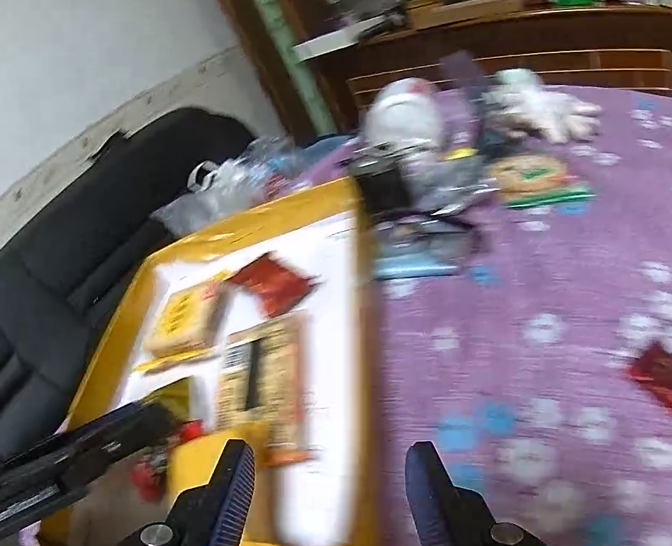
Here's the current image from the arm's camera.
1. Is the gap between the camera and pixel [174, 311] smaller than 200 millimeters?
No.
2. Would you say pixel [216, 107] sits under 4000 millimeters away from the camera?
Yes.
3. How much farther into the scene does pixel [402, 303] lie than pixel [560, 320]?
About 71 millimeters.
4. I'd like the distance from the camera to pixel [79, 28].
About 1182 millimeters.
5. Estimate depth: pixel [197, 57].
About 1573 millimeters.
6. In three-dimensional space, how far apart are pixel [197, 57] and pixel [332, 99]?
About 623 millimeters.
